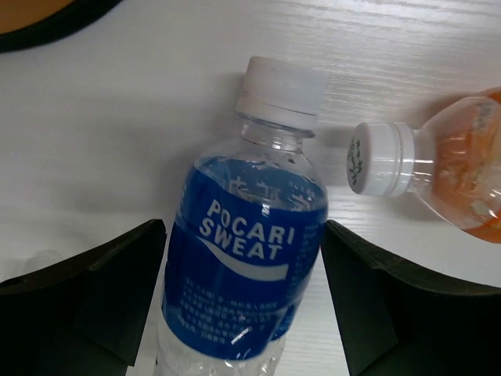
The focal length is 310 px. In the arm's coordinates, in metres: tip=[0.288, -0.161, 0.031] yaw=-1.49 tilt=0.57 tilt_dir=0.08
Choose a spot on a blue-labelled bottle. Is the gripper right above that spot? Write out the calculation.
Blue-labelled bottle: at (250, 283)
Going straight down, the gripper lands at: (240, 225)
Offset right in the picture ~ 0.006 m
Offset up in the picture ~ -0.002 m
Picture right, in the arm's axes = (cos(yaw), sin(yaw)) = (cos(-1.49), sin(-1.49)) = (0.081, -0.997)
Picture up, in the arm's axes = (-sin(yaw), cos(yaw)) = (0.997, 0.081)
Move = offset right * picture right + offset up * picture up = 0.006 * (0.081, -0.997) + (-0.002) * (0.997, 0.081) = (-0.002, -0.006) m
Goal = tip + move = (0.288, -0.161) + (-0.002, -0.006) = (0.286, -0.167) m
Distance to move = sqrt((-0.002)**2 + (-0.006)**2) = 0.006 m
Lined up (within 0.02 m)? 0.006 < 0.02, so yes
